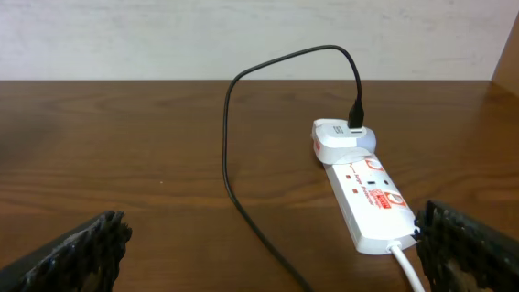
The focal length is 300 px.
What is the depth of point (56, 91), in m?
0.542
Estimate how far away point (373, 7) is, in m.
0.559
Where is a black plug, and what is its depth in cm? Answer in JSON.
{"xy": [355, 113], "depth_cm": 34.4}
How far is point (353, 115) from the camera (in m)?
0.347
